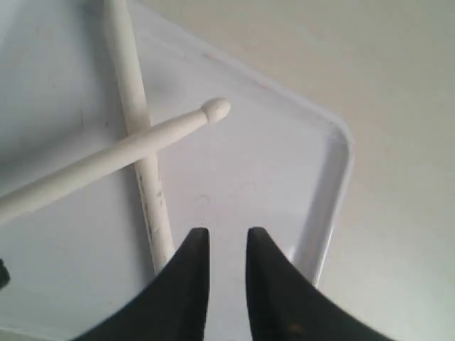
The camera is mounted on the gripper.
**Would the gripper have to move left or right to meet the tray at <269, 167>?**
right

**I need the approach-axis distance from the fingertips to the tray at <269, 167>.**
around 13.2 cm

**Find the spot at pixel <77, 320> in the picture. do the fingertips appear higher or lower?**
higher

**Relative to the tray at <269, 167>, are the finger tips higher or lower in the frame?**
lower

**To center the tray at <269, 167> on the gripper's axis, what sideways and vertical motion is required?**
right: 3.1 cm, then down: 2.2 cm

